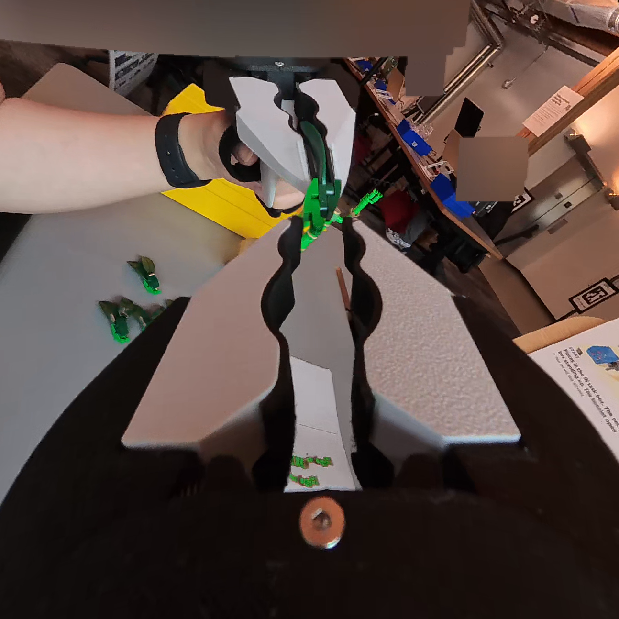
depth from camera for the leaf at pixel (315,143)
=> 15.5 cm
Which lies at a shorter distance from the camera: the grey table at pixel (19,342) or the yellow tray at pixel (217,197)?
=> the grey table
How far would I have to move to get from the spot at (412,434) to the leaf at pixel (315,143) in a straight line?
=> 12.7 cm
